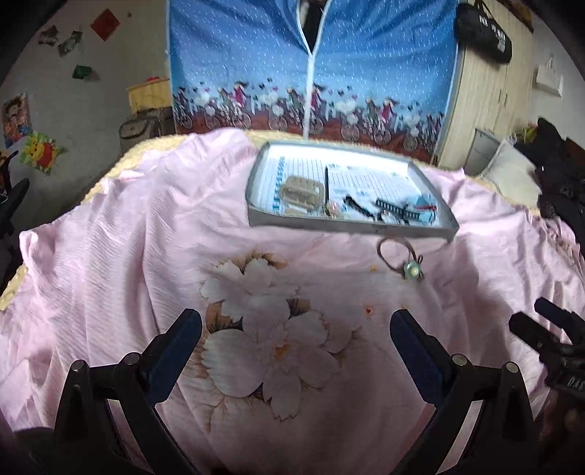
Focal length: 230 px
Say which is nearer to the lens: the beige clip or the spot at (276, 125). If it isn't there, say "null".
The beige clip.
Find the grey tray and give the pixel. If it isn't there, say "null".
(343, 226)
Give the depth of the pale green flower charm relative to the camera. In cm, please. Write numbers in words. If it isn't there, say "null".
Twenty-six centimetres.
Report the depth value at the spot at (381, 102). In cm, please. Write numbers in words.
Eighty-seven centimetres.
